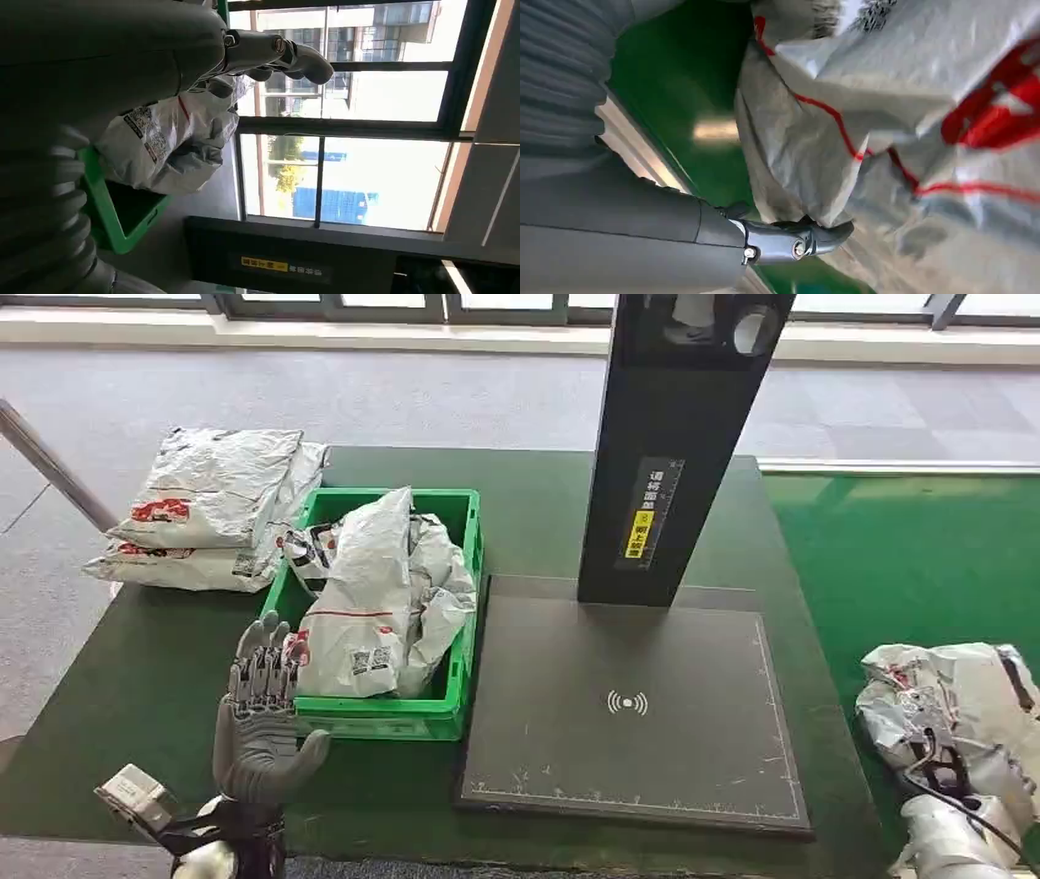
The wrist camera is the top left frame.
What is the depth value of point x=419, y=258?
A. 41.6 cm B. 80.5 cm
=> A. 41.6 cm
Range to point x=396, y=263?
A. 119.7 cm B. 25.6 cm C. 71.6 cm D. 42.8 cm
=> D. 42.8 cm
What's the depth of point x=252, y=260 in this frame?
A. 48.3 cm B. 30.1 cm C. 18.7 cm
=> A. 48.3 cm
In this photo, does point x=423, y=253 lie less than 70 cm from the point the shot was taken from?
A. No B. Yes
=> B. Yes
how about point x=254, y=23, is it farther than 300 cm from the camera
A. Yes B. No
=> B. No
